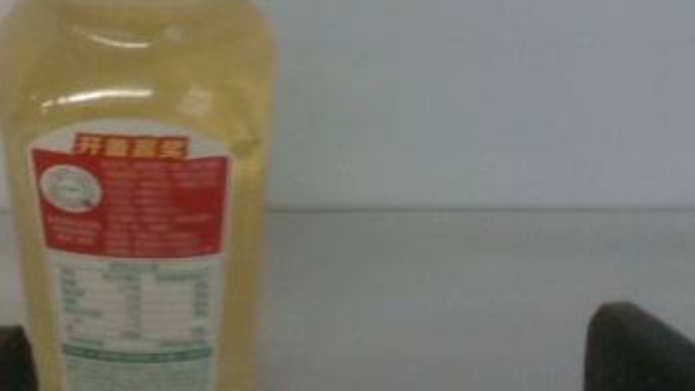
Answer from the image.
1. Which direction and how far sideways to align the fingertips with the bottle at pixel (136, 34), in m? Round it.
Left: 0.04 m.
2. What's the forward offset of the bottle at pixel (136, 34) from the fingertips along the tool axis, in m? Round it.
0.08 m.
